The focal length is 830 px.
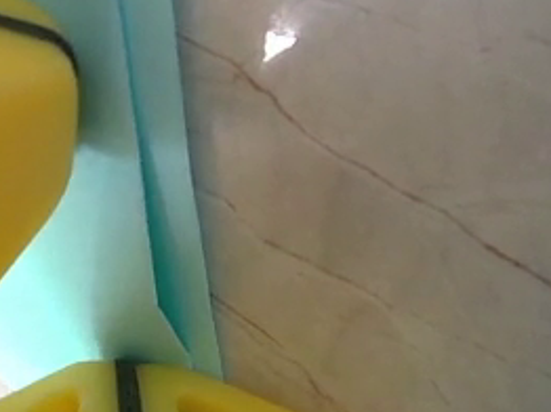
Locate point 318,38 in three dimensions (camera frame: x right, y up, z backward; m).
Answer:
(0.003, 0.013, -0.063)

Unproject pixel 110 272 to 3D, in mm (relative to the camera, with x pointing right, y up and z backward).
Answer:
(-17, -7, -85)

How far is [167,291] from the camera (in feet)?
0.276

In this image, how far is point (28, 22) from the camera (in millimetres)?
65

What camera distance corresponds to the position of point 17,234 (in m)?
0.066

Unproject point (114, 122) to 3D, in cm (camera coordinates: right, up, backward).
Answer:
(-1.4, 0.7, -7.3)

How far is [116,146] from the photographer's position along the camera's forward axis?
7.5 centimetres

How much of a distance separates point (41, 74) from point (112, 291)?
0.107 feet

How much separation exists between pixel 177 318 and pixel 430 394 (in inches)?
0.98

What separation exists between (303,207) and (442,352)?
0.017 metres

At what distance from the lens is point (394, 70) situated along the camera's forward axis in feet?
0.204

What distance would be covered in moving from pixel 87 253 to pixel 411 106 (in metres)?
0.039

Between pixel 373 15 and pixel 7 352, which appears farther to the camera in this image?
pixel 7 352

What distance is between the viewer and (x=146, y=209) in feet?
0.259

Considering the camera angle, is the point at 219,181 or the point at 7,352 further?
the point at 7,352

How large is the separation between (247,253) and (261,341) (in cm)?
1.0

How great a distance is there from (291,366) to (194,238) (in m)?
0.016

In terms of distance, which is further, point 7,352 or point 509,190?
point 7,352

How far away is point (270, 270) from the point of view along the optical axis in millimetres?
78

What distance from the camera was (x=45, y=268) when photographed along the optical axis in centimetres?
8.9

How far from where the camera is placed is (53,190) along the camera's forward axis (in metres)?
0.069
